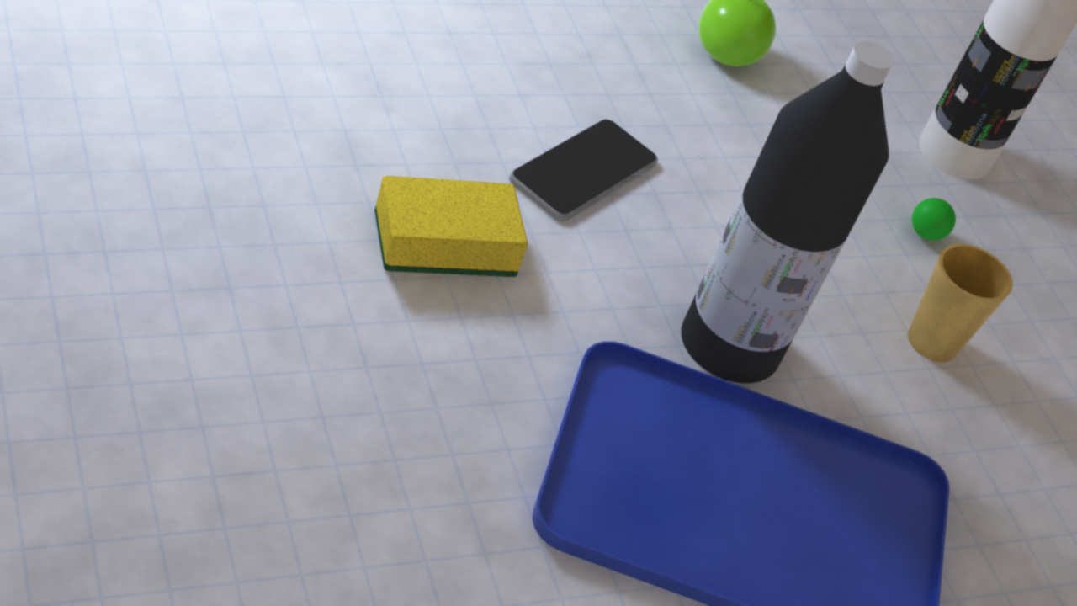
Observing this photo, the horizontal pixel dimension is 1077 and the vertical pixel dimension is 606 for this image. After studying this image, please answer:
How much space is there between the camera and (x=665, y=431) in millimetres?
1344

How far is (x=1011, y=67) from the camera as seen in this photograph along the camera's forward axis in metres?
1.580

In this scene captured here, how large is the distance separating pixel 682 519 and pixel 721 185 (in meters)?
0.399

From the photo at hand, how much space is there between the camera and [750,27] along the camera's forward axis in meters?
1.656

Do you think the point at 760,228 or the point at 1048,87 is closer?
the point at 760,228

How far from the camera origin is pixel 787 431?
1.377 meters

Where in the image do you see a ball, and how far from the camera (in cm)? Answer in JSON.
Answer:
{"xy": [933, 219], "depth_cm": 156.8}

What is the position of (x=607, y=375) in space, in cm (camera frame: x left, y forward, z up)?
(-5.5, 137.0, -5.8)

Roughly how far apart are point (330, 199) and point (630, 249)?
0.262 m

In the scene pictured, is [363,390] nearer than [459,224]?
Yes

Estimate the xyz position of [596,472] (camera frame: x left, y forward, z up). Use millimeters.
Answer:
(-44, 1298, -128)

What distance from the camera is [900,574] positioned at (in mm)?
1304

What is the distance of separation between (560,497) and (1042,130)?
2.544 ft

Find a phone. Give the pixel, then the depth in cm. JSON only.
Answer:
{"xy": [583, 169], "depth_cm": 152.8}

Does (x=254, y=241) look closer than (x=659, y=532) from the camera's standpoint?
No

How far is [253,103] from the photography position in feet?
4.888

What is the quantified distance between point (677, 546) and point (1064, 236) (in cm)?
60.8

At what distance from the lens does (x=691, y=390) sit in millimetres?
1382

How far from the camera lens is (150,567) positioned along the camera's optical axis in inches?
45.14
